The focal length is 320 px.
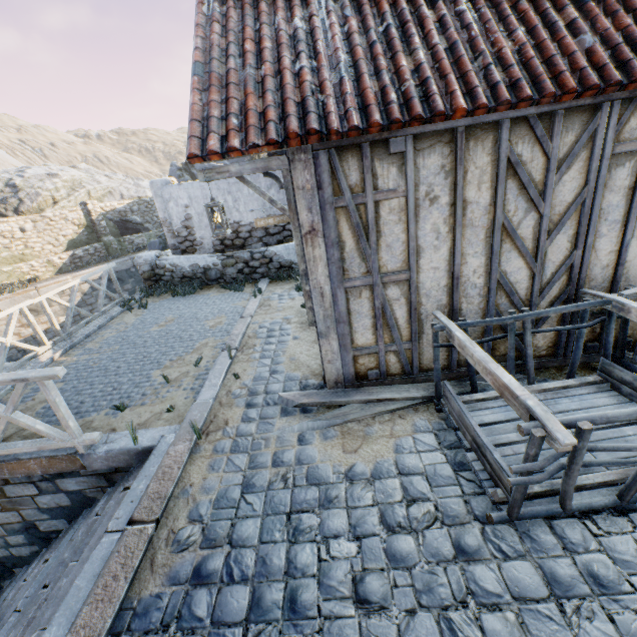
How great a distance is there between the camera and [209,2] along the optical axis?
12.8 ft

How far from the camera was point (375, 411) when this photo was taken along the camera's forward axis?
3752mm

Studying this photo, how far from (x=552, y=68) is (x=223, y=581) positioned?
16.6 feet

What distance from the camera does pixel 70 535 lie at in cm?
411

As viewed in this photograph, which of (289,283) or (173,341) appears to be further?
(289,283)

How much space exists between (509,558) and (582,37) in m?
4.46

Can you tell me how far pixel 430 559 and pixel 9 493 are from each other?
17.8 feet

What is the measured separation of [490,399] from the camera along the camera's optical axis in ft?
11.6

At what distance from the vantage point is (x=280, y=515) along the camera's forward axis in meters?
2.80

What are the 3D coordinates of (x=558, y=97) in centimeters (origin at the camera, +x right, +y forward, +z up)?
(209, 281, 193)

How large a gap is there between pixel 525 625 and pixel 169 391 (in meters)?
4.64

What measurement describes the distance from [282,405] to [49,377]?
2585 millimetres

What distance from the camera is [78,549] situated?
11.0 ft

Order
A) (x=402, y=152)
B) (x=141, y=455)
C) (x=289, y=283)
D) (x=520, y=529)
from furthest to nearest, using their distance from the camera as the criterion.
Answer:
(x=289, y=283)
(x=141, y=455)
(x=402, y=152)
(x=520, y=529)

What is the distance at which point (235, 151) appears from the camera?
2.97 metres

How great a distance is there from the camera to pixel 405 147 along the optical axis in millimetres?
3064

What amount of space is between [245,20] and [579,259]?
4.53m

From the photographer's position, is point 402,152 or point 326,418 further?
point 326,418

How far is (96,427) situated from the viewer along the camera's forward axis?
4.33 metres

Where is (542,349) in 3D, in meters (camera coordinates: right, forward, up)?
(2.78, 3.99, -0.38)

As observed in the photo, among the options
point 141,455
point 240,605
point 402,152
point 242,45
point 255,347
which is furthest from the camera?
point 255,347

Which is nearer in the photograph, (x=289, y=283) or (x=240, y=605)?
(x=240, y=605)

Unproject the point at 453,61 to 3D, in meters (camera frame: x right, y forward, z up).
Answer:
(1.29, 3.07, 2.46)
